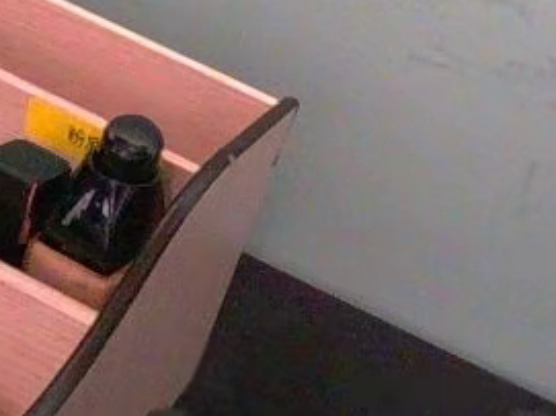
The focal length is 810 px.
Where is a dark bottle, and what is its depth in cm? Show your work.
Position in the image: (113, 203)
Opposite edges: (79, 261), (156, 128)
Size in the image = √((156 − 79)² + (261 − 128)²) = 154 px
Actual size ≈ 4.2 cm
Depth = focal length × actual size ÷ size in the image = 810 × 4.2 ÷ 154 = 22.1 cm
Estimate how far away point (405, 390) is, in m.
0.40
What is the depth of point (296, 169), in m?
0.44
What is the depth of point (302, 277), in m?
0.46
